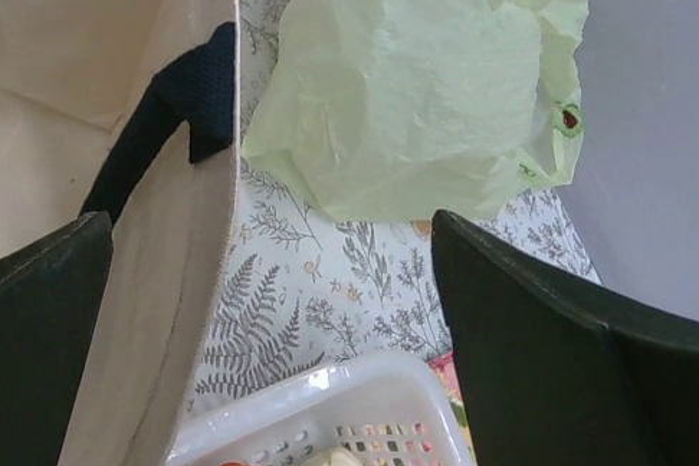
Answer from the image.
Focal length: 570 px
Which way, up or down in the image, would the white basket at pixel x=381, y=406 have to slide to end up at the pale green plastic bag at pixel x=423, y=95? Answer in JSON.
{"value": "up"}

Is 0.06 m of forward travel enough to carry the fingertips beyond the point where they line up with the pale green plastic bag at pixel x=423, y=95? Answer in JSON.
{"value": false}

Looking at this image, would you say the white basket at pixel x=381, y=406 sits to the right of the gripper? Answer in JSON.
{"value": true}

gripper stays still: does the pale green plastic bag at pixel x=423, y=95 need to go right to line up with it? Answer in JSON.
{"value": false}

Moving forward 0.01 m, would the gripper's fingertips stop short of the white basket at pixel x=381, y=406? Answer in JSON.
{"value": true}

